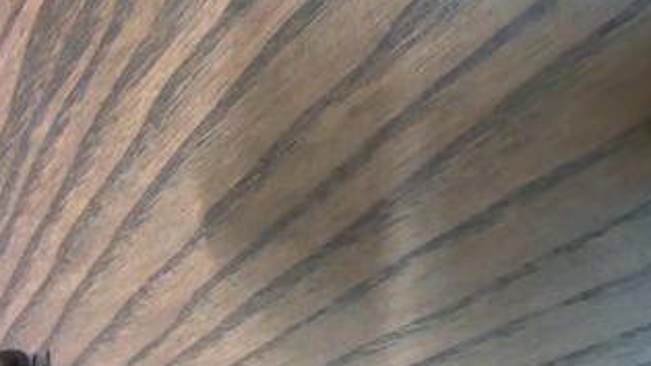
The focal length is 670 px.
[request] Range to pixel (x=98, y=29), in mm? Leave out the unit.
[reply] 122
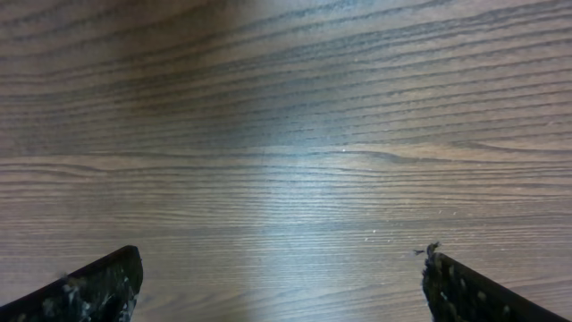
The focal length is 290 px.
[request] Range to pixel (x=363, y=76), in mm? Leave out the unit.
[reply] 164
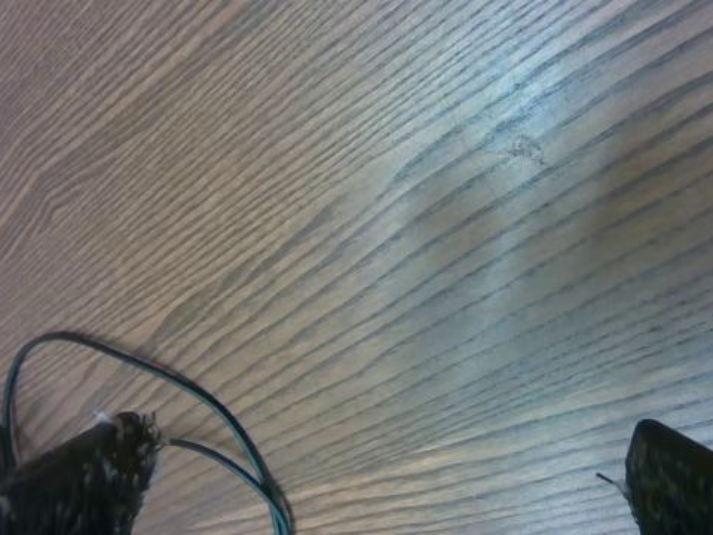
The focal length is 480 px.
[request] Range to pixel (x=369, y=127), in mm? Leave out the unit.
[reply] 195
